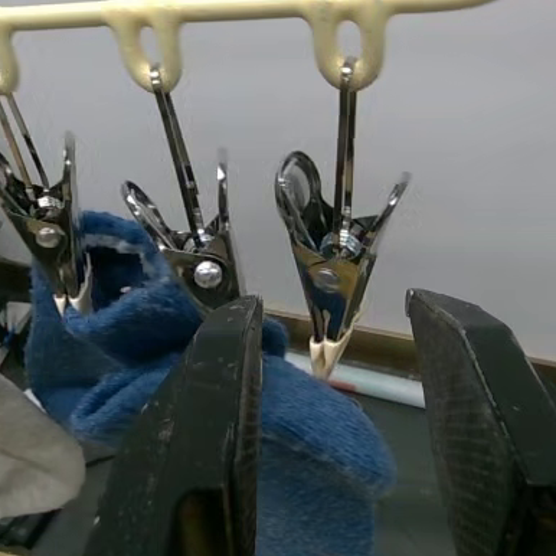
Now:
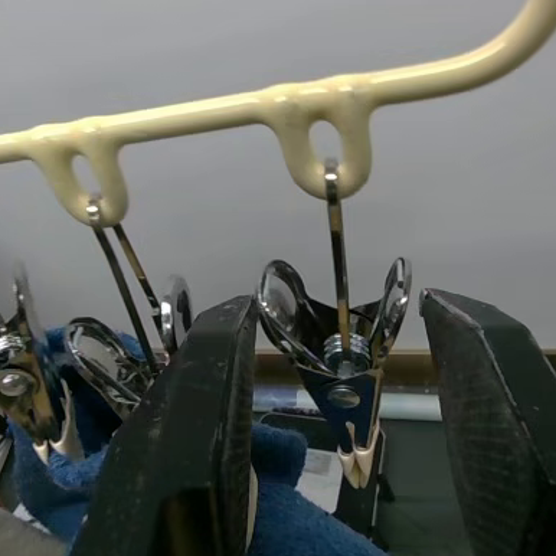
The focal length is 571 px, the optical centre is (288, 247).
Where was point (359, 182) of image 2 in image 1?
moved
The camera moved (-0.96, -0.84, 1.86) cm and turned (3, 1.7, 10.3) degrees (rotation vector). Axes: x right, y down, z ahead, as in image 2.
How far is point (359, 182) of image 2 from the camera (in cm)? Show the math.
Match in image 1: it moved, so can't triangulate
Depth by eye ≈ 12.7 cm
